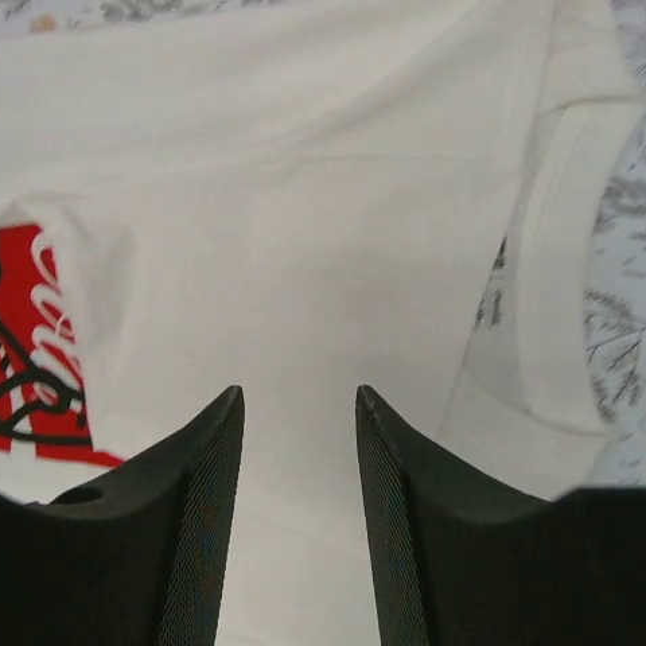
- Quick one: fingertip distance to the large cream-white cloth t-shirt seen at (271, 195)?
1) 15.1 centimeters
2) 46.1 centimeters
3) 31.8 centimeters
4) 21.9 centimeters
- 1)
